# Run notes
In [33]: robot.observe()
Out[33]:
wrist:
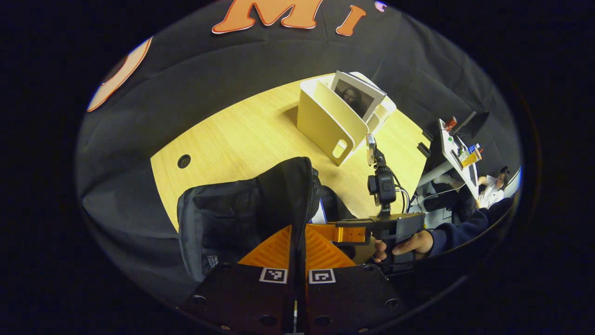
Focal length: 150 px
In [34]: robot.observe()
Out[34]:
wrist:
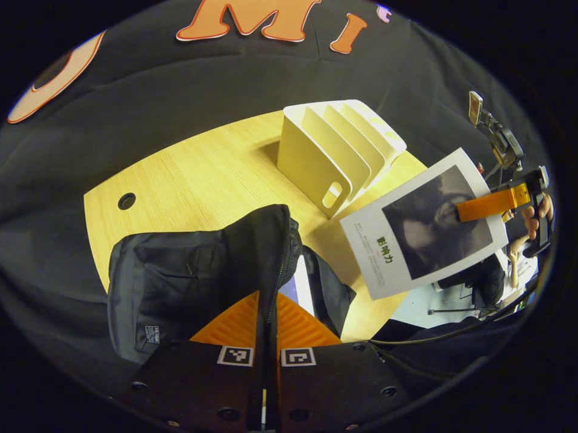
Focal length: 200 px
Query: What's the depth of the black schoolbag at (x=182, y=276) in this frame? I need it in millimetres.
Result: 270 mm.
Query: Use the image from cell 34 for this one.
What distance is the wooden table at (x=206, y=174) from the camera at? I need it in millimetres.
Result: 465 mm.
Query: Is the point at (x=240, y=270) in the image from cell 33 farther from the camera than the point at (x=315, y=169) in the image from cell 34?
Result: Nope.
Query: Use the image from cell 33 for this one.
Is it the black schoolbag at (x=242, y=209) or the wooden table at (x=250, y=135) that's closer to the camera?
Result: The black schoolbag.
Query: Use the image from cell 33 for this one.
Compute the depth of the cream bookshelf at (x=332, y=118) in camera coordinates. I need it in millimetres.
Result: 346 mm.
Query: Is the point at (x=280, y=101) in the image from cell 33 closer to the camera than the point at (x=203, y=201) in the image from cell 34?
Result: Nope.
